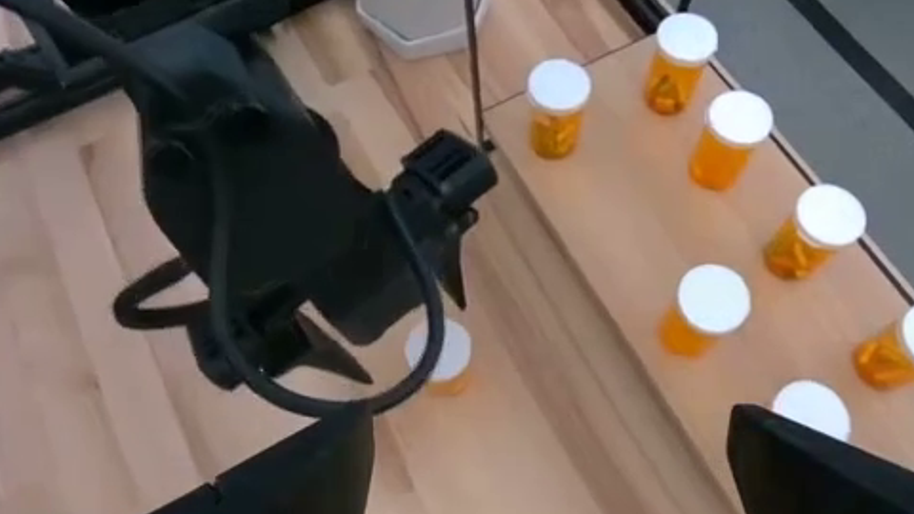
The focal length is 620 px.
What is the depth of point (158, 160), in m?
0.187
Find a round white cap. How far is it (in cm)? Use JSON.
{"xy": [806, 404], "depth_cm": 36.1}
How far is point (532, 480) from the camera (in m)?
0.459
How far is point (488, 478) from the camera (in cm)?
46.0
